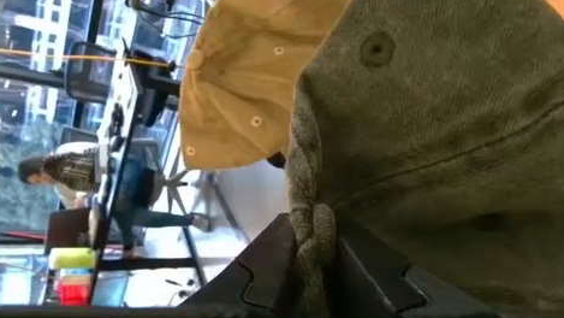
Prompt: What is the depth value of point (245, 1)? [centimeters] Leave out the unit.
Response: 31

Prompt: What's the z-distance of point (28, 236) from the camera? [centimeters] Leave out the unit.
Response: 336

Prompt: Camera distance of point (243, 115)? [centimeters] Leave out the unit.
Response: 32

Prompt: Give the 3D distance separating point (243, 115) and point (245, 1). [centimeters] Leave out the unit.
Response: 9

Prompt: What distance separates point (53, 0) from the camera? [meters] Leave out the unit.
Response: 2.76

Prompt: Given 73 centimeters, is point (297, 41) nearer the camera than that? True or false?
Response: true

